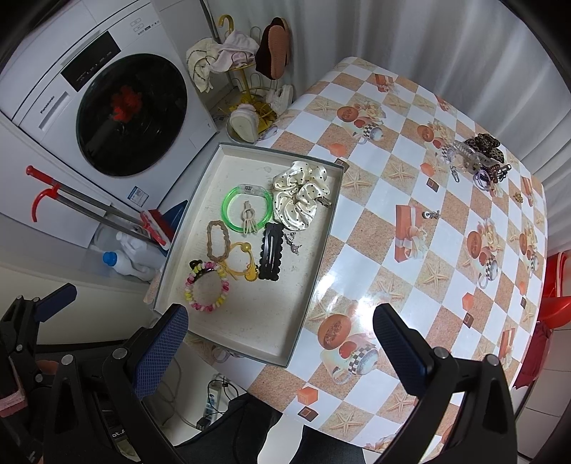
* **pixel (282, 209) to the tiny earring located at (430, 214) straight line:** 25.0 cm
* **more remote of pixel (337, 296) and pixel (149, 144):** Pixel (149, 144)
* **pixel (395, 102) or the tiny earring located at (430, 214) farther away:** Pixel (395, 102)
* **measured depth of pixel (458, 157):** 32.7 cm
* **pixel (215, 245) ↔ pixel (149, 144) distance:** 72.7 cm
